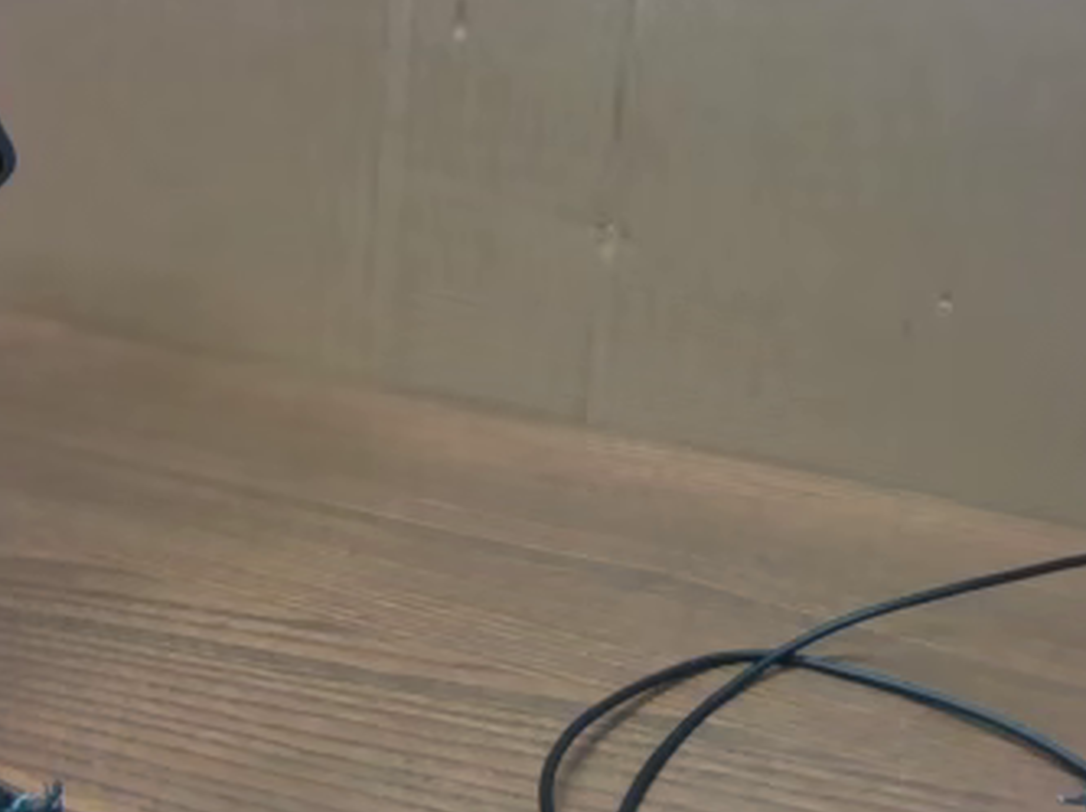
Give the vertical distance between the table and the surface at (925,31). 25.0 cm
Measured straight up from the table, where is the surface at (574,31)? 23.0 cm
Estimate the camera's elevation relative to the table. 26.2 cm
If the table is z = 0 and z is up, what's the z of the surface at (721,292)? 9.8 cm
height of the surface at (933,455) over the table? 2.5 cm
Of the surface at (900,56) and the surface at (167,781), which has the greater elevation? the surface at (900,56)
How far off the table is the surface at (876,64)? 23.2 cm
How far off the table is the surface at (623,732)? 0.0 cm
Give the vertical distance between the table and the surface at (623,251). 11.3 cm
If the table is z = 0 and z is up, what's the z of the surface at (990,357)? 8.9 cm
